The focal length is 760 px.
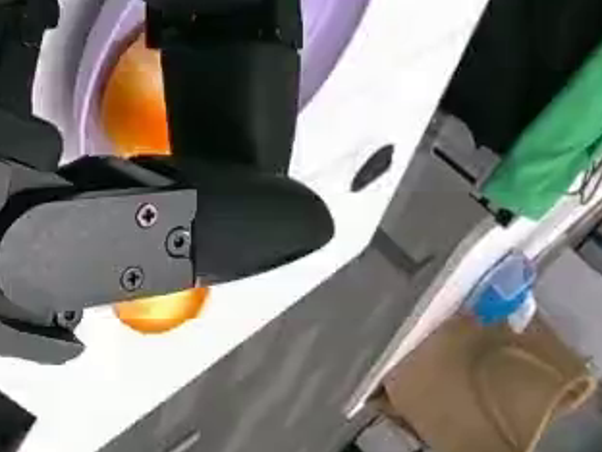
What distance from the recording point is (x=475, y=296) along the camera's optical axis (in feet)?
4.462

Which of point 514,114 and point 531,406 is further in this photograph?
point 531,406

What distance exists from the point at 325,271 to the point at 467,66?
0.931 ft

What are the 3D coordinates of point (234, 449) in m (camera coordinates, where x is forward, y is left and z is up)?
(4.210, 0.367, -1.187)

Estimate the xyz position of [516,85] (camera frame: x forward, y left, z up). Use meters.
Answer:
(0.858, -0.233, 0.155)

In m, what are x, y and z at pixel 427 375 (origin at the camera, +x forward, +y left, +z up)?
(1.394, -0.212, -0.255)

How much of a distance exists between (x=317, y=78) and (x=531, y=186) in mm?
527

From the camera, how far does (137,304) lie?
1.515 ft

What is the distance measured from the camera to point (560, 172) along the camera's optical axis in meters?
0.904

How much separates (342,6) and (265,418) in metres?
4.002

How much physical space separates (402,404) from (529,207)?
0.561 meters

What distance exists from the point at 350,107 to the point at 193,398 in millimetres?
2766

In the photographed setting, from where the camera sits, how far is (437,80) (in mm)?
692

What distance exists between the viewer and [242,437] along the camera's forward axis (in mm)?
4186

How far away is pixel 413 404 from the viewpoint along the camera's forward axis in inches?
54.27

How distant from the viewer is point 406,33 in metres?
0.568

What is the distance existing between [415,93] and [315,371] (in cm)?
383.2

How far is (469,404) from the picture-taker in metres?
1.367

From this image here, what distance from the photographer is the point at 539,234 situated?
138.2 centimetres
